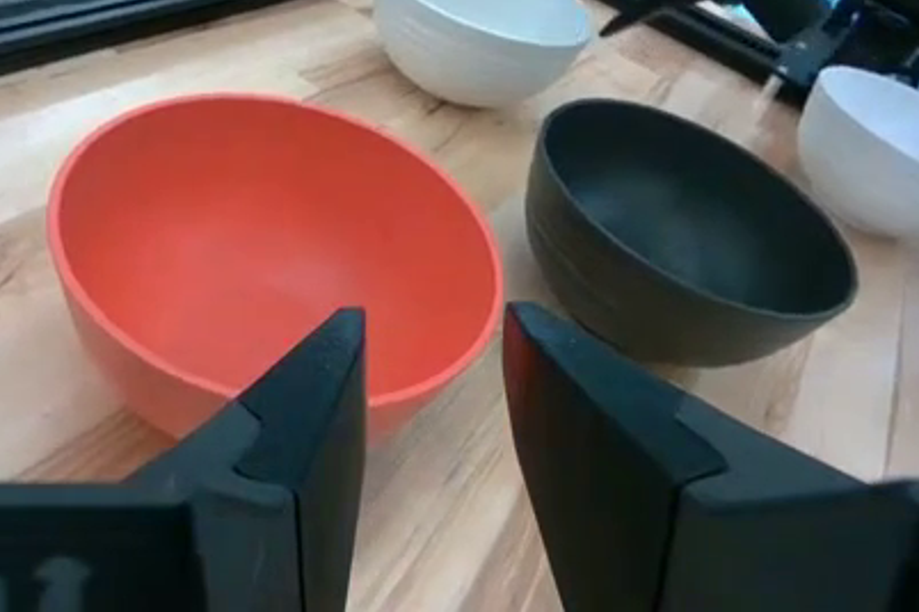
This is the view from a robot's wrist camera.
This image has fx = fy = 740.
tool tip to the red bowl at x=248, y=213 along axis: 19cm
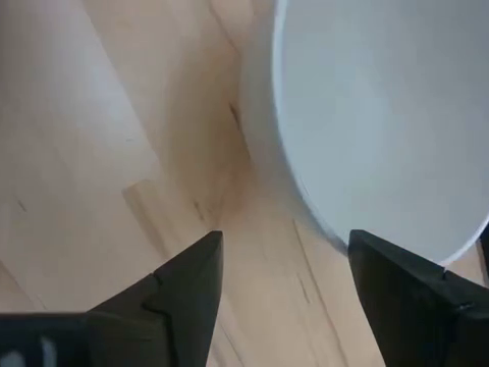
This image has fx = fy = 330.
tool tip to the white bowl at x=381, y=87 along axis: 10cm
